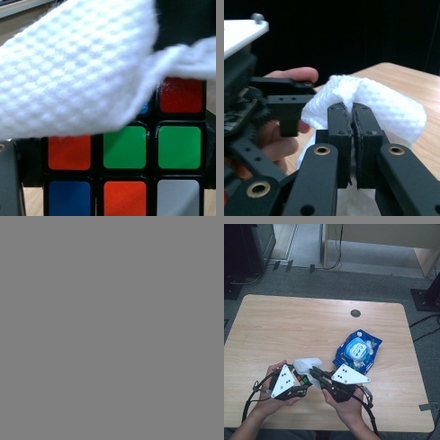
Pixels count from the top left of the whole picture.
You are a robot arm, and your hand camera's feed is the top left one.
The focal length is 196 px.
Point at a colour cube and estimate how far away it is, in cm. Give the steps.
Pixel: (124, 165)
Edges: (42, 147), (204, 147)
Size in pixels = 204 - 42 = 162 px
Actual size ≈ 6.0 cm
Distance from the camera = focal length × actual size / size in pixels = 196 × 6.0 / 162 = 7.3 cm
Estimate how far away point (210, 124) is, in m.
0.075
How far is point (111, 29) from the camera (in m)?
0.066
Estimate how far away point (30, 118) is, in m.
0.070
